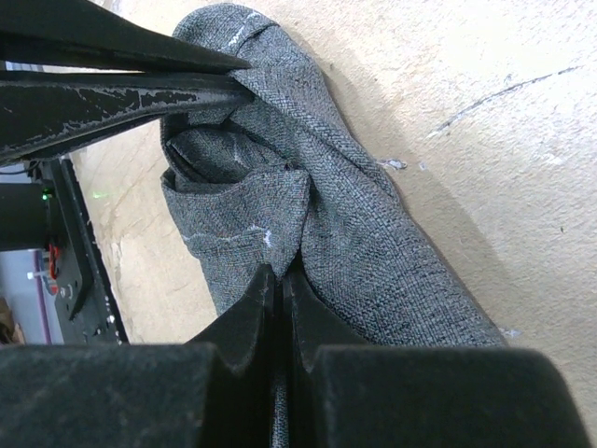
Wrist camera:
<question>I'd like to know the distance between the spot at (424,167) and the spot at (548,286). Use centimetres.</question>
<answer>4.4</answer>
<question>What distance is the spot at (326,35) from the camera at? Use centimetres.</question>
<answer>14.2</answer>
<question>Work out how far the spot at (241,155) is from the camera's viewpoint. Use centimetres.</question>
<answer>14.7</answer>
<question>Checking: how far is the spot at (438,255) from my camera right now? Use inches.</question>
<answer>4.6</answer>
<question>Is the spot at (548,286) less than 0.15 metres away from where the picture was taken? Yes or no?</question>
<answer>Yes</answer>
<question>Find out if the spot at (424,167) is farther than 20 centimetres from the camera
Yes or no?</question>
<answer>No</answer>
